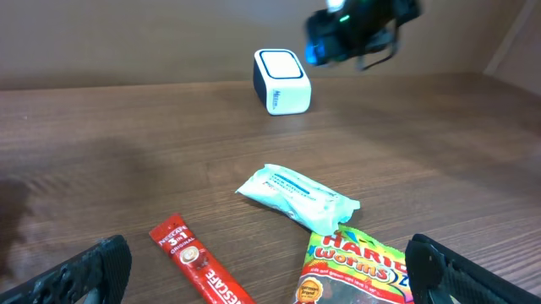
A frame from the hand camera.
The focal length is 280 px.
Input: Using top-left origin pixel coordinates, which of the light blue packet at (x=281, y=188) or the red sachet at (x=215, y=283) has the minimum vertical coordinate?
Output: The light blue packet
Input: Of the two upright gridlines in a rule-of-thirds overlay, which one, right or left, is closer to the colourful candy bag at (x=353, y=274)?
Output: Right
